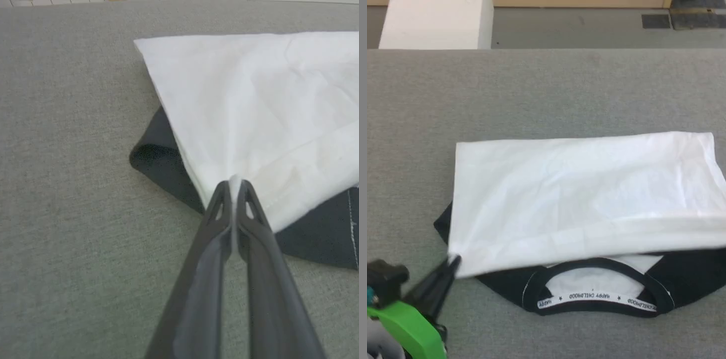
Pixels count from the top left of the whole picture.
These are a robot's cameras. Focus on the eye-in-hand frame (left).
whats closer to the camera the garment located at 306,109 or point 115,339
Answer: Point 115,339.
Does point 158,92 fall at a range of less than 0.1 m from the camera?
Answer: No.
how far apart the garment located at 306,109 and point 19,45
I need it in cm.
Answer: Approximately 27.2 cm.
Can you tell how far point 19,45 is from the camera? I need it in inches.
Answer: Approximately 9.9 in.
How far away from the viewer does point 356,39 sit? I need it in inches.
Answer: Approximately 10.0 in.
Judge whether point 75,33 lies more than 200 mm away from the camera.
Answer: Yes.
